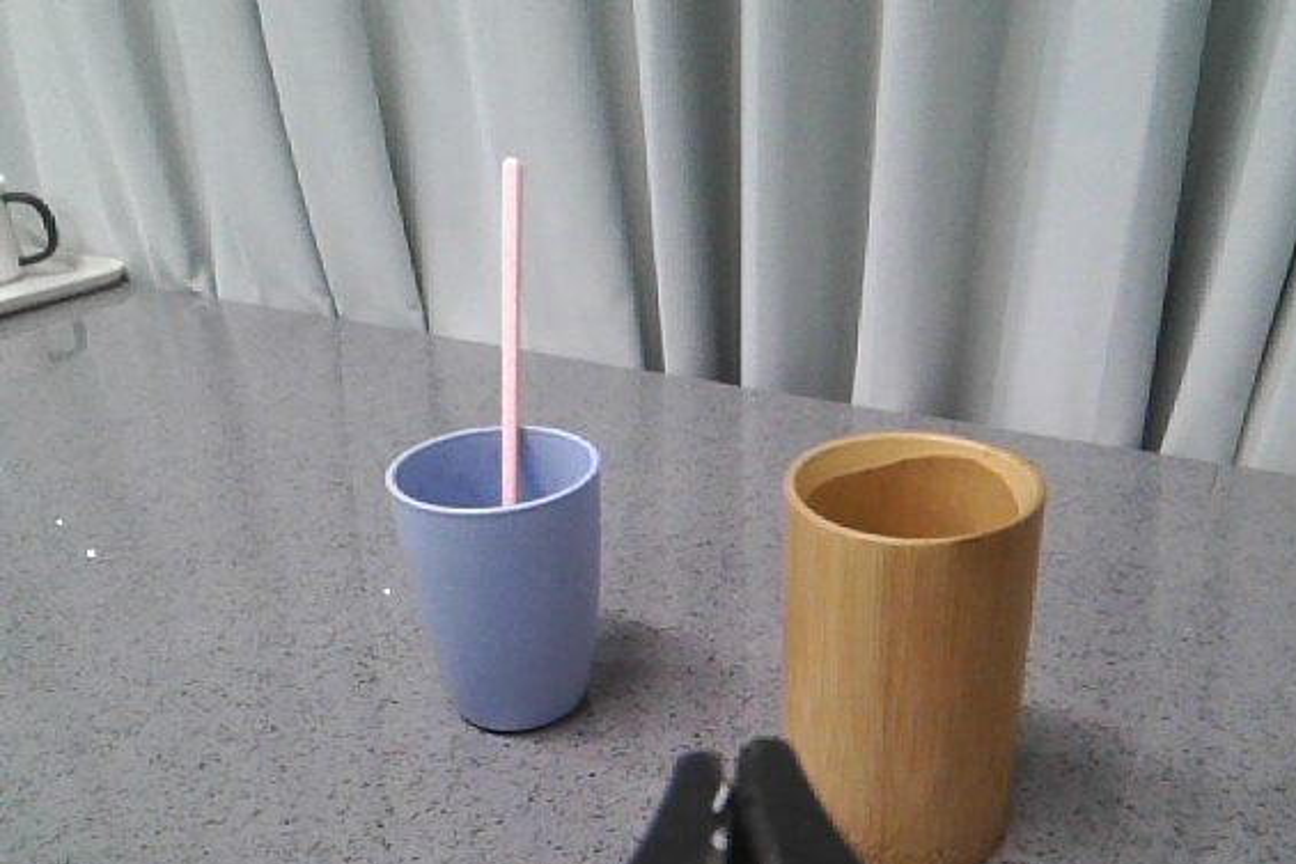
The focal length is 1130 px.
- Which side of the frame, left or right, would you cut away to lose the yellow-brown bamboo cylinder seen at (888,606) while keeping the blue cup?
A. left
B. right
- B.
- When the yellow-brown bamboo cylinder seen at (888,606) and the blue cup are slid together sideways, which edge of the yellow-brown bamboo cylinder seen at (888,606) makes contact, right or left?
A. left
B. right
- A.
